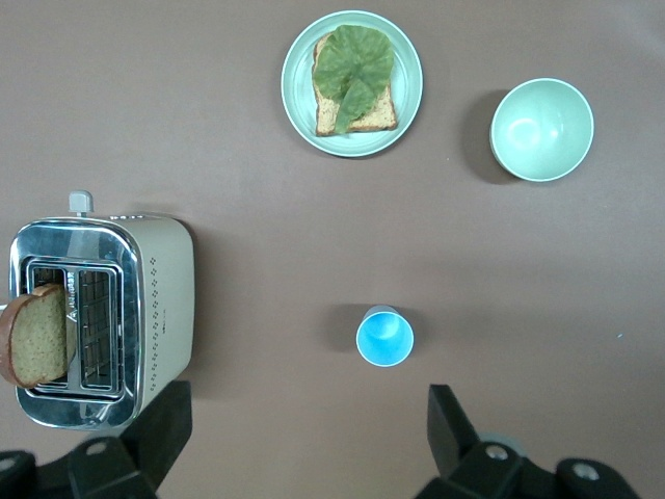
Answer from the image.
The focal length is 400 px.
<question>If you cut the photo in half but wanted to keep the green bowl @ (541, 134), which half would you keep, left or right?</question>
<answer>right</answer>
<question>Suppose the toaster leans over sideways onto the leaf. Which side of the toaster should be propped, left or right, camera's view?</question>
<answer>right</answer>
<question>Which image direction, right or left, takes a centred tool toward the toaster?</question>
<answer>left</answer>
<question>Is it false that the green bowl @ (541, 134) sits left of the photo's centre?</question>
<answer>yes</answer>
